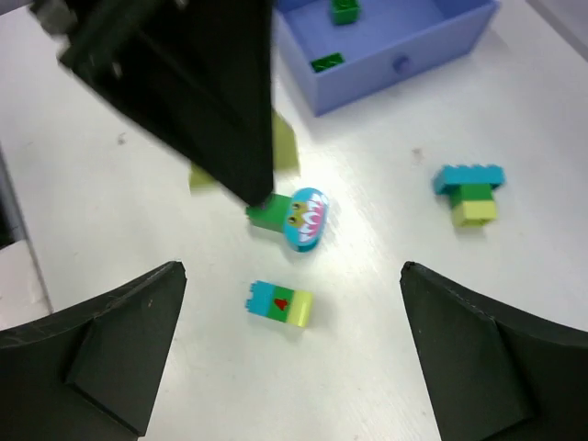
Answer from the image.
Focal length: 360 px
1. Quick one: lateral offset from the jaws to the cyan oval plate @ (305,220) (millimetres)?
right: 14
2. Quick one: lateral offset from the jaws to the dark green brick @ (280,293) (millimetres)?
left: 10
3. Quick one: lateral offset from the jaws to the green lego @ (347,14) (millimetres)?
right: 70
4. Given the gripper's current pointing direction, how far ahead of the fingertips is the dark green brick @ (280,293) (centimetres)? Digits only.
9.1
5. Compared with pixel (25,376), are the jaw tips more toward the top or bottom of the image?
top
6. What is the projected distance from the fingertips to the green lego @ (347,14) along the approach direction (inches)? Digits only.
16.4
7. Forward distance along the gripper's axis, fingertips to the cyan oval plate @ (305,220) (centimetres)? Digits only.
15.7
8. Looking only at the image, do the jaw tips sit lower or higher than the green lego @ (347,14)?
lower
